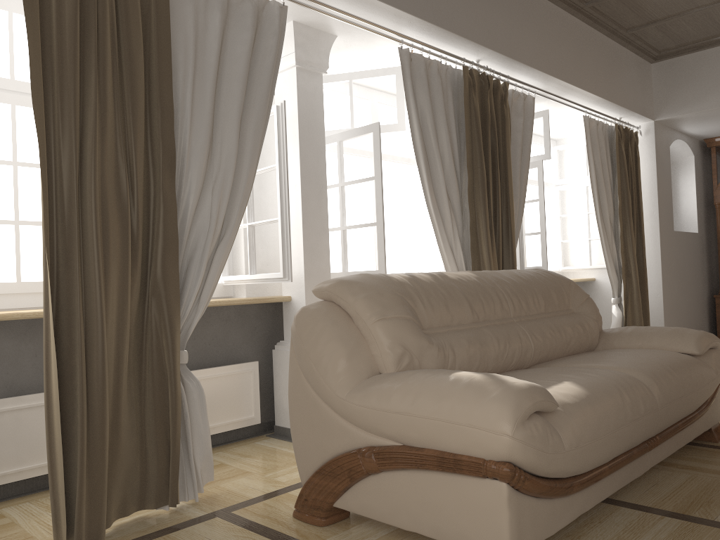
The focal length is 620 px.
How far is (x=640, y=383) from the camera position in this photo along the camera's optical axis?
2.39 metres

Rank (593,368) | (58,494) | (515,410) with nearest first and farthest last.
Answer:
(515,410)
(58,494)
(593,368)

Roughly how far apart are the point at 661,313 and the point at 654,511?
4225 millimetres

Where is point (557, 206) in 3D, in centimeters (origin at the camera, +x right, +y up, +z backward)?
(210, 68, -662)

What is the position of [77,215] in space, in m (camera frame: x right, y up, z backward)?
(-0.98, 0.19, -2.16)

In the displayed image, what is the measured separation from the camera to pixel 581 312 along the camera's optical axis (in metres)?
3.31

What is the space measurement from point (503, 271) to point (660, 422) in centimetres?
108

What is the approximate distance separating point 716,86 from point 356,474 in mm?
5359

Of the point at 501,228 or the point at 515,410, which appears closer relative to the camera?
the point at 515,410

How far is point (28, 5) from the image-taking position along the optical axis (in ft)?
6.80

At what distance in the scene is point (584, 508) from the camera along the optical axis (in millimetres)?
2031

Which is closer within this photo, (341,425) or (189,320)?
(341,425)

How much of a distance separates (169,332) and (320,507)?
0.86 metres

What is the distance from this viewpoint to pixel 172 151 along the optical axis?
244 cm

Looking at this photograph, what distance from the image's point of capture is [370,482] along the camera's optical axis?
206cm

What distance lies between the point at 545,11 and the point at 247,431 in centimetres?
355

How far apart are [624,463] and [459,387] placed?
0.81 m

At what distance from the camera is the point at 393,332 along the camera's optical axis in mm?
2224

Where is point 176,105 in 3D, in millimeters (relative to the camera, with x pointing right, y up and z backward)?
(-751, 673, -2556)

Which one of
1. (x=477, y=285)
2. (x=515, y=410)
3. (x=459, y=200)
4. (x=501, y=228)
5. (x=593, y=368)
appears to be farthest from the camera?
(x=501, y=228)

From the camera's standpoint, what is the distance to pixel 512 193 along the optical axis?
13.8ft

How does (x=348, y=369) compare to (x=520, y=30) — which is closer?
(x=348, y=369)

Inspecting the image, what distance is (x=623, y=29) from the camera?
523cm
